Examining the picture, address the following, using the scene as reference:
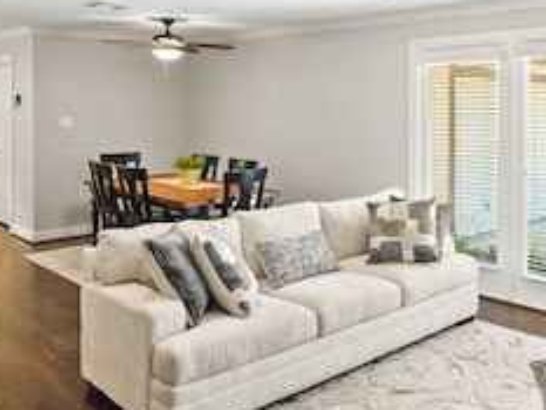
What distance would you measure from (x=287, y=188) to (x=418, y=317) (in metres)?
3.18

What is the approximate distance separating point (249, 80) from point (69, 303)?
3346 mm

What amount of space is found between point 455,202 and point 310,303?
2.29 meters

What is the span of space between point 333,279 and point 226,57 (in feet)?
15.1

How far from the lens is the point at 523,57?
15.5ft

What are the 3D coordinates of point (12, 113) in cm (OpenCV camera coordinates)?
(-304, -113, 806)

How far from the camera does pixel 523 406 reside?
3.43m

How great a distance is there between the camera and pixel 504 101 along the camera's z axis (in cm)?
490

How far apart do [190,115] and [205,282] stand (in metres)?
5.54

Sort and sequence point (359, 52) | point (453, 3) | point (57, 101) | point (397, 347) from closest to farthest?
point (397, 347) → point (453, 3) → point (359, 52) → point (57, 101)

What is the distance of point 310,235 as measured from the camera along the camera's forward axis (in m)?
4.30

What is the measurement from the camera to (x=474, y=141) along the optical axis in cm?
522

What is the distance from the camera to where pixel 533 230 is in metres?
4.93

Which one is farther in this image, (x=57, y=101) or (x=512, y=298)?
(x=57, y=101)

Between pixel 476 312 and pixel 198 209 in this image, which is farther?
pixel 198 209

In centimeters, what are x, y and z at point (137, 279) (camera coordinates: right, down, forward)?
(-69, 36, 362)

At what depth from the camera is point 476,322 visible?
4.68m

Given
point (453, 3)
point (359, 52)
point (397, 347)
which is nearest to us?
point (397, 347)

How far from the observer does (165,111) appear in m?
8.62

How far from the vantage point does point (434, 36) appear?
5.31 meters

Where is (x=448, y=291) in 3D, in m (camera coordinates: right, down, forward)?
(1.18, 0.56, 4.45)

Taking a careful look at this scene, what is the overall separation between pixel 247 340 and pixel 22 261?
4.13m

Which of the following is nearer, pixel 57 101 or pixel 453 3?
pixel 453 3
